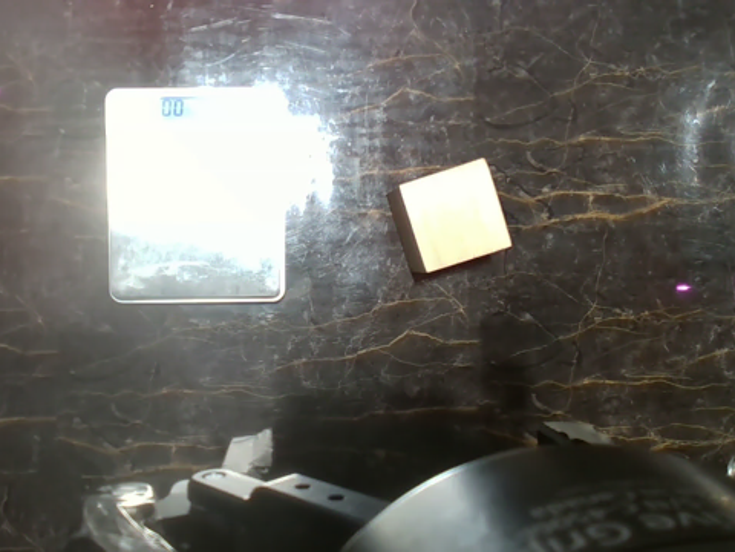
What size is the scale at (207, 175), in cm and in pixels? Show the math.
Physical span ≈ 12.7 cm
Opposite edges: (207, 88), (207, 301)
Span in the image = 301 − 88 = 213 px
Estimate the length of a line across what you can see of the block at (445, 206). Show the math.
Physical span ≈ 4.9 cm
Opposite edges: (435, 173), (463, 261)
Span in the image = √((463 − 435)² + (261 − 173)²) = 92 px
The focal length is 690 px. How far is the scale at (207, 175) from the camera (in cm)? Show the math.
Distance from the camera = focal length × physical span / span in the image = 690 × 12.7 / 213 = 41.1 cm
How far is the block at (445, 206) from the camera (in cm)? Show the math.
Distance from the camera = focal length × physical span / span in the image = 690 × 4.9 / 92 = 36.8 cm
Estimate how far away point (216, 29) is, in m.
0.420
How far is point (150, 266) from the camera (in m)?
0.410
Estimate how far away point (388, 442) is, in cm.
42.4
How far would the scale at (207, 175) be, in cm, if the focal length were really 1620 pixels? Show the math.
Distance from the camera = focal length × physical span / span in the image = 1620 × 12.7 / 213 = 96.6 cm
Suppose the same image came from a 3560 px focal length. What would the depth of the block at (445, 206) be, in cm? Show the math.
Distance from the camera = focal length × physical span / span in the image = 3560 × 4.9 / 92 = 189.6 cm
